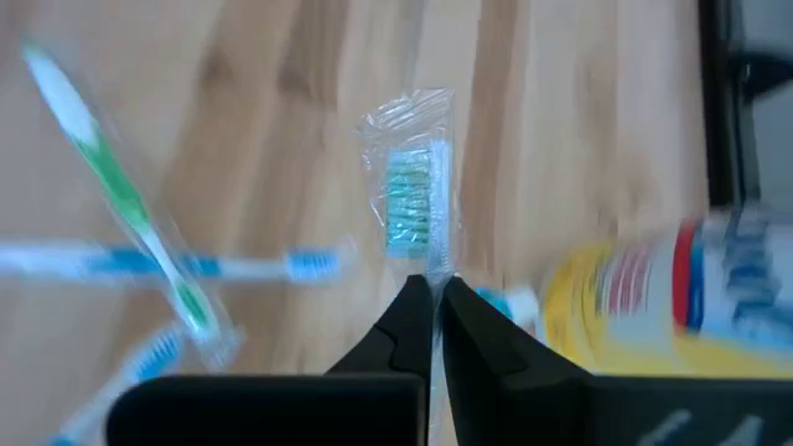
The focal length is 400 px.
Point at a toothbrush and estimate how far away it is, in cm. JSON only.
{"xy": [191, 304], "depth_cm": 20.9}
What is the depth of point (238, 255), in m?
0.221
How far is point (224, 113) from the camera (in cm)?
23.7
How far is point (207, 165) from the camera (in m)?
0.228
